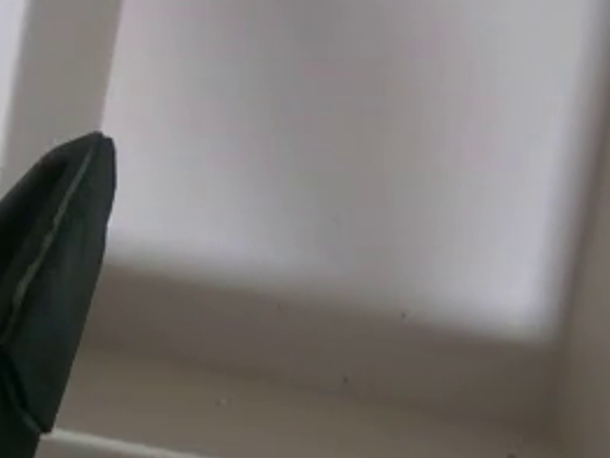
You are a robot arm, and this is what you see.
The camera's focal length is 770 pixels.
Give me the depth of the point at [569, 50].
Answer:
around 471 millimeters
How far away does the point at [188, 45] sit from the point where this was shot?
Answer:
around 486 millimeters
How far is the point at [188, 45] away from the point at [569, 50]?
Answer:
around 242 millimeters
Quick one: depth of the point at [78, 66]?
Answer:
around 435 millimeters
Estimate, in the real 3D scene, the distance from the point at [202, 183] to the point at [363, 400].
Answer:
around 171 millimeters
How far away does the point at [363, 400] sit from the point where this was shot?
Answer:
around 486 millimeters
Report the depth value at the point at [230, 12].
Answer:
around 482 millimeters
Find the distance between the point at [520, 47] and the camera.
Answer:
around 472 millimeters
